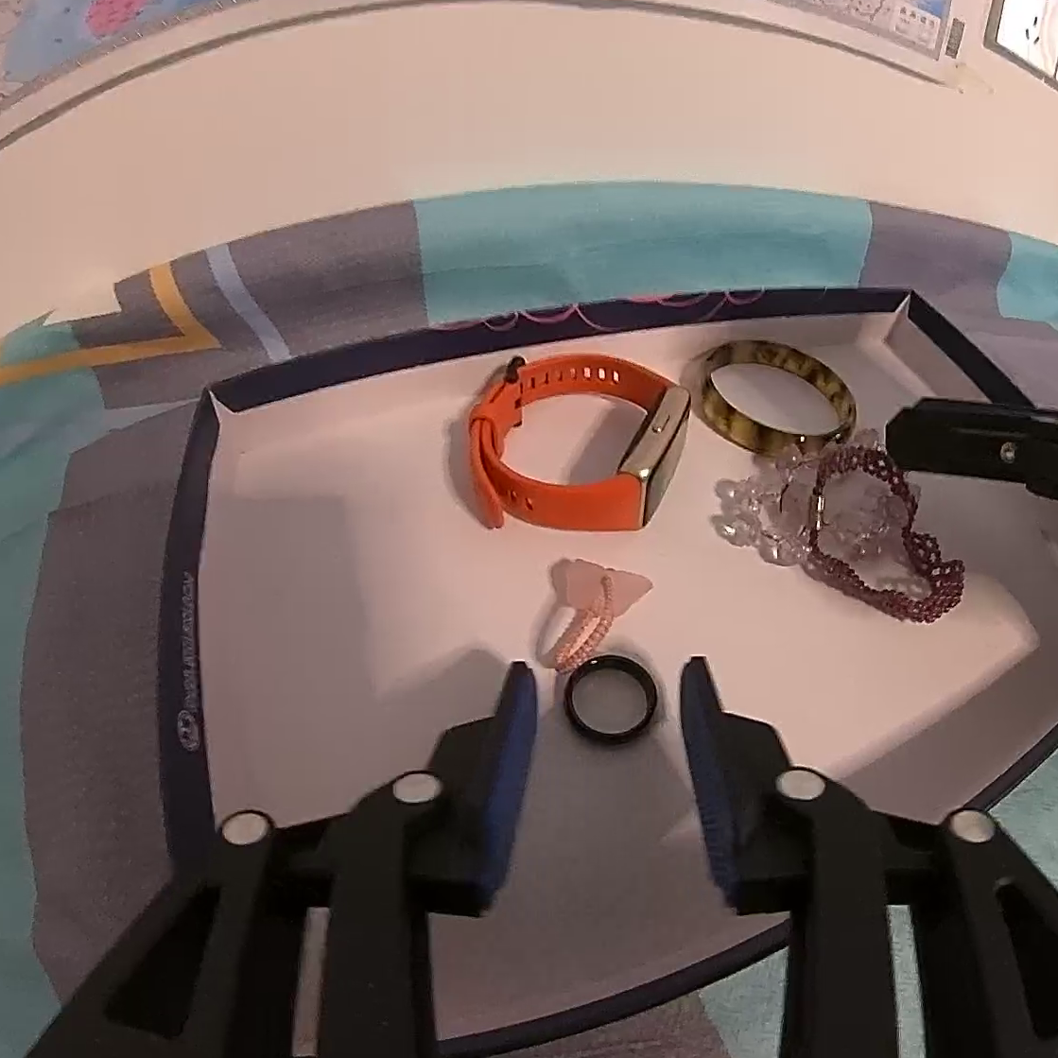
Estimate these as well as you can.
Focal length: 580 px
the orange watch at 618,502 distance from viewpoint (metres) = 0.155
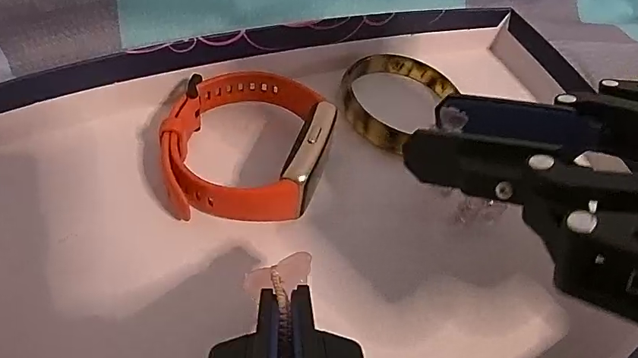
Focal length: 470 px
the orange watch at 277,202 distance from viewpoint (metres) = 0.157
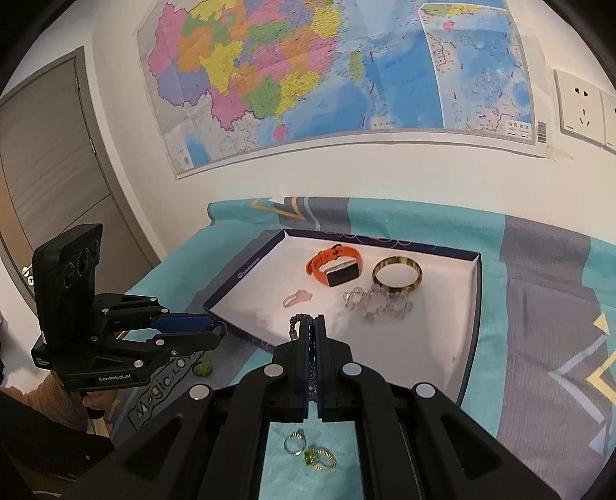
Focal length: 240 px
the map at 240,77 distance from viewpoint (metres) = 0.328
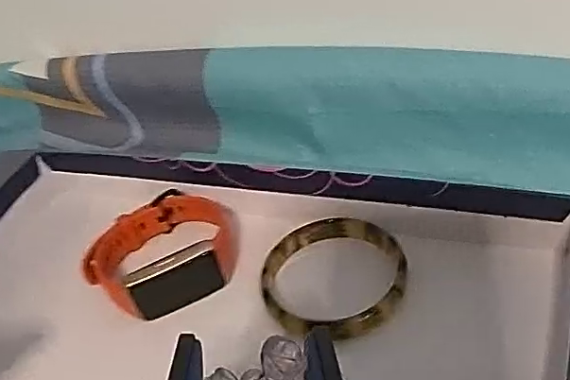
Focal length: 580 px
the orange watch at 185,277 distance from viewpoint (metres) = 0.244
